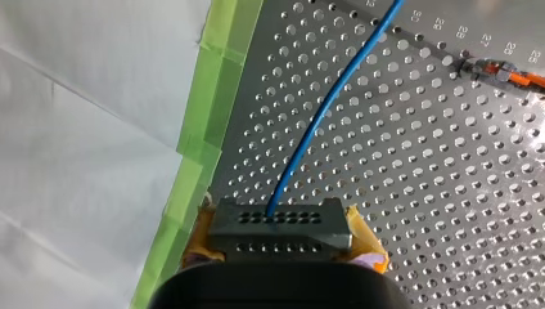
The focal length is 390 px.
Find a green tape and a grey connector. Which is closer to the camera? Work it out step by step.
Green tape: at (212, 97), depth ≈ 40.5 cm
Grey connector: at (280, 225), depth ≈ 11.6 cm
Depths: 11.6 < 40.5
Closer: grey connector
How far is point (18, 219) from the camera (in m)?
0.571
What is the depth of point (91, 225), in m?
0.516
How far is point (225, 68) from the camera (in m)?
0.392
